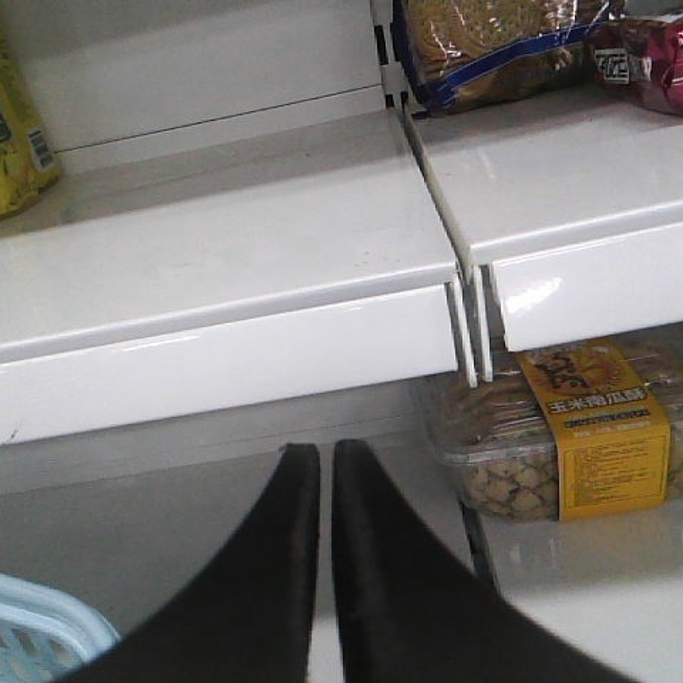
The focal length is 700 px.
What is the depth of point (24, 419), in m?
0.248
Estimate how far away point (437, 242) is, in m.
0.253
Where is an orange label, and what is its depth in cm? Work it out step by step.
Pixel: (592, 426)
Edges: (555, 439), (663, 410)
Size in pixels = sqrt((663 - 555)**2 + (439 - 410)**2) = 112 px
True size ~ 7.4 cm
Distance from the camera = focal length * true size / size in pixels = 700 * 7.4 / 112 = 46.2 cm
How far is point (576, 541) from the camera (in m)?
0.503
